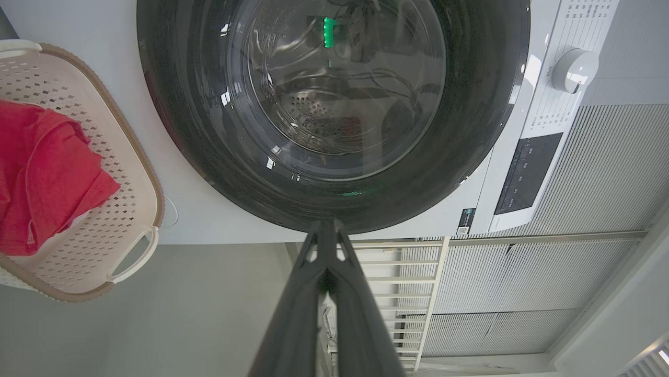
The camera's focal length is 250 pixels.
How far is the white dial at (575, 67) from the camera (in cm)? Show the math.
True size ≈ 5.5 cm
Edge pixels: (568, 92), (581, 49)
Apparent size = sqrt((581 - 568)^2 + (92 - 49)^2) = 45 px
Depth = focal length * true size / apparent size = 250 * 5.5 / 45 = 30.6 cm
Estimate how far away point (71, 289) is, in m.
0.305
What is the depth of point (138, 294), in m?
0.536
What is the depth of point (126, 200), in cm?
42.1
